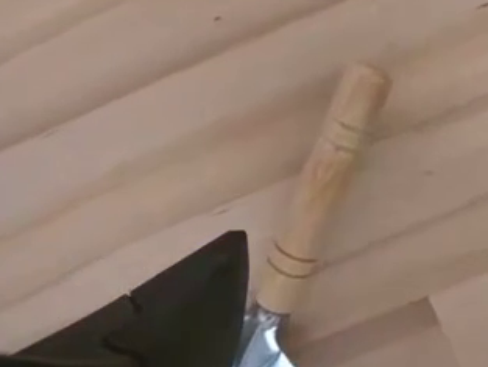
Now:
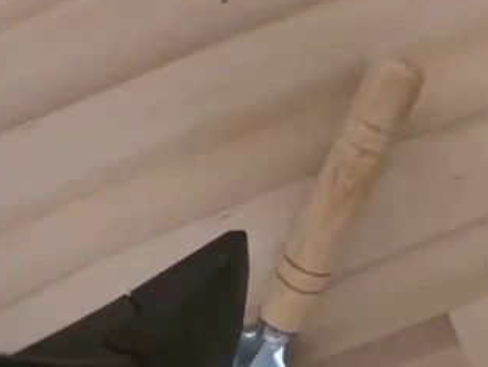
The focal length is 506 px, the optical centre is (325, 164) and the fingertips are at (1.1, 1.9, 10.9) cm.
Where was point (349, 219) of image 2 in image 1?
[329, 209]
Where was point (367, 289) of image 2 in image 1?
[352, 275]
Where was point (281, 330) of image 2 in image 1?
[273, 311]
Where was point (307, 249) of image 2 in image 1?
[294, 236]
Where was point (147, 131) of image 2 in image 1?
[150, 136]
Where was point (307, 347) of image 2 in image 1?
[299, 329]
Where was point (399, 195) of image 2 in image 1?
[377, 188]
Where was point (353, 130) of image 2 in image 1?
[330, 130]
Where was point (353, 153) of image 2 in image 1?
[330, 150]
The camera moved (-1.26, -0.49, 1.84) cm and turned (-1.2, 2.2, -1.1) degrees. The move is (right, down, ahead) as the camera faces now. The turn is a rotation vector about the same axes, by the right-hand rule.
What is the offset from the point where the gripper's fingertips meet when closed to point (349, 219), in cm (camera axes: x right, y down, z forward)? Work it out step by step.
Match in image 1: (329, 209)
Lens distortion: small
Corrected for the turn = (329, 209) rotated by (1.2, -2.2, 1.1) degrees = (309, 198)
Shift in x = 309 - 349 = -40 px
Pixels from centre = 309 - 325 = -16 px
Depth = (focal length * move right - pixels from centre * move ahead) / shift = (506 * (-1.26) - (-16) * 1.84) / (-40) = (-637.56 - (-29.44)) / (-40) = -608.12 / (-40) = 15.2 cm
Right of the camera = (x - centre x) * depth / focal length = (349 - 325) * 15.2 / 506 = 0.7 cm
Down from the camera = (y - centre y) * depth / focal length = (219 - 164) * 15.2 / 506 = 1.7 cm
From the fingertips = (right, down, depth) - fingertips = (0.7, 1.7, 15.2) - (1.1, 1.9, 10.9) = (-0.4, -0.2, 4.3) cm
Would closing now pinch that exact spot? no
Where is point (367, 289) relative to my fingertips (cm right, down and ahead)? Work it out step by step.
Match in image 1: (352, 275)
Lens distortion: small
Corrected for the turn = (352, 275) rotated by (1.2, -2.2, 1.1) degrees = (330, 264)
Shift in x = 330 - 367 = -37 px
Pixels from centre = 330 - 325 = 5 px
Depth = (focal length * move right - pixels from centre * move ahead) / shift = (506 * (-1.26) - 5 * 1.84) / (-37) = (-637.56 - 9.2) / (-37) = -646.76 / (-37) = 17.5 cm
Right of the camera = (x - centre x) * depth / focal length = (367 - 325) * 17.5 / 506 = 1.5 cm
Down from the camera = (y - centre y) * depth / focal length = (289 - 164) * 17.5 / 506 = 4.3 cm
From the fingertips = (right, down, depth) - fingertips = (1.5, 4.3, 17.5) - (1.1, 1.9, 10.9) = (0.4, 2.4, 6.6) cm
Would closing now pinch that exact spot? no
